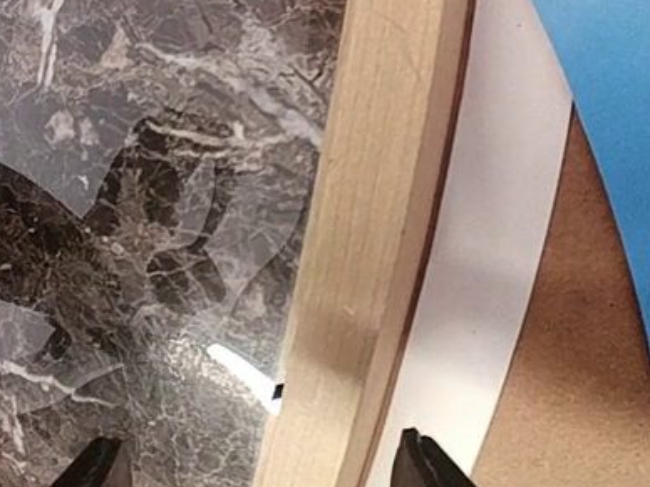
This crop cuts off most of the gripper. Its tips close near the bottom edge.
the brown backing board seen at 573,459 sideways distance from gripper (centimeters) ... 7.3 right
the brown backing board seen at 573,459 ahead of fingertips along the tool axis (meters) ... 0.008
